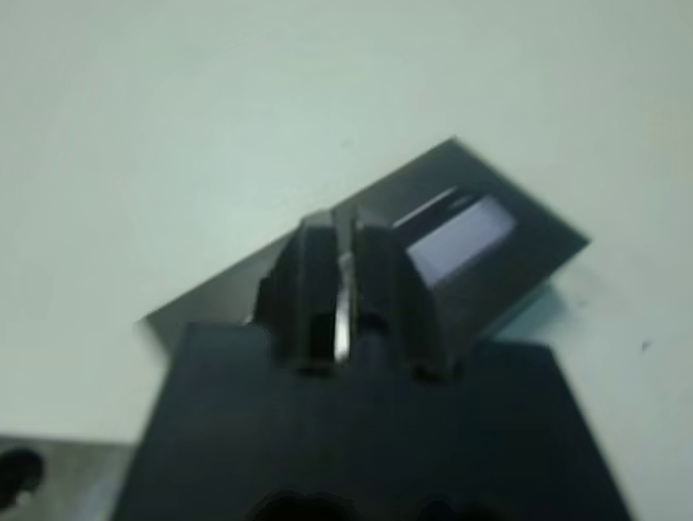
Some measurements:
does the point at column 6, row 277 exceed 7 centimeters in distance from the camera yep
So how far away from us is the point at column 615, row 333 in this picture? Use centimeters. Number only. 13.1
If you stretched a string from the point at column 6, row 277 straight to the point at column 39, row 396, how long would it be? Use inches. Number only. 1.8
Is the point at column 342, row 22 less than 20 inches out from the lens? yep
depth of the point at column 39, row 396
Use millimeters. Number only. 118
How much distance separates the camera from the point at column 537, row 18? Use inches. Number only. 8.7
